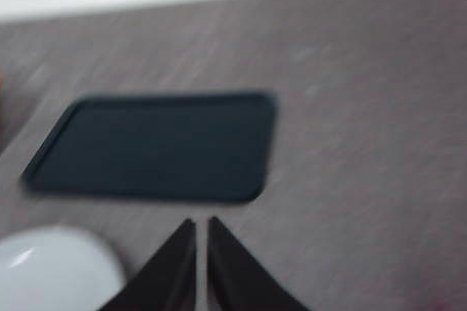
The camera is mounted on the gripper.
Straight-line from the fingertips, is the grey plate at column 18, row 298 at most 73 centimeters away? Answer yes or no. Yes
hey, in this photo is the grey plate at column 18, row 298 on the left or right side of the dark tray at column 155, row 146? Left
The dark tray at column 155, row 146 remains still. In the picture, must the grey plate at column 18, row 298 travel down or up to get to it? Up
